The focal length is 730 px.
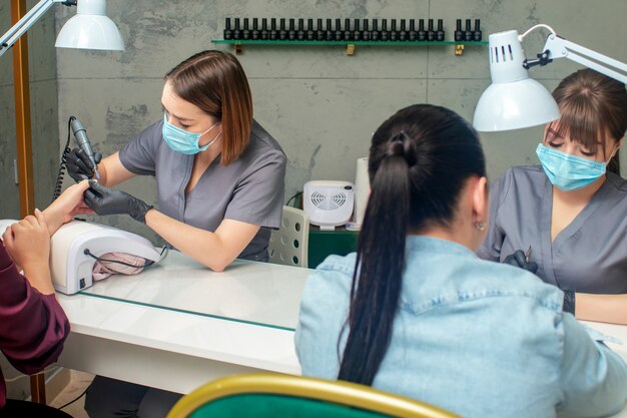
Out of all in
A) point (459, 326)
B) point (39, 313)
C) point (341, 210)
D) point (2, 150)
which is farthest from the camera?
point (341, 210)

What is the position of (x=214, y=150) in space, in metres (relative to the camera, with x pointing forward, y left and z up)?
(2.29, 0.31, 0.18)

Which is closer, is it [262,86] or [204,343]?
[204,343]

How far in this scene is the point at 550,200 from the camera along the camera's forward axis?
79.5 inches

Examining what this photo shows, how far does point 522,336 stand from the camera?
1042 mm

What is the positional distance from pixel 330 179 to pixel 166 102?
1.71 metres

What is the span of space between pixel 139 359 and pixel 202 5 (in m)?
2.37

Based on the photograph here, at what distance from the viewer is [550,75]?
3.63m

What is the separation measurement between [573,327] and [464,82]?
8.87 ft

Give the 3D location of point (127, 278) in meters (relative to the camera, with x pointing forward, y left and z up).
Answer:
(2.03, 0.52, -0.19)

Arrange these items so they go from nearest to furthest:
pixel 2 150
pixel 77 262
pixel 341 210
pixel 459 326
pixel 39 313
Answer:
1. pixel 459 326
2. pixel 39 313
3. pixel 77 262
4. pixel 2 150
5. pixel 341 210

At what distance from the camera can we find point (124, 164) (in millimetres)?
2543

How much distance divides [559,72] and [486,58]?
37 cm

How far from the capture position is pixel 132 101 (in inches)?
148

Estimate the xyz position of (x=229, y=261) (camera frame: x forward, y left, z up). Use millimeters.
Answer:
(2084, 240, -150)

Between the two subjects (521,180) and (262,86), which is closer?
(521,180)

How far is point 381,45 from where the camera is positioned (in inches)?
144

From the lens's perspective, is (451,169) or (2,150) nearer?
(451,169)

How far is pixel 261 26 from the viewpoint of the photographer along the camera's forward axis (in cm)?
361

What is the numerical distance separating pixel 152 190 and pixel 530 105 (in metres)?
2.74

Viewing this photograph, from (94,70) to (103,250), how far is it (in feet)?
6.72

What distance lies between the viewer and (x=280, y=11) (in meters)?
3.66

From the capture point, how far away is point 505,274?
1.11 m
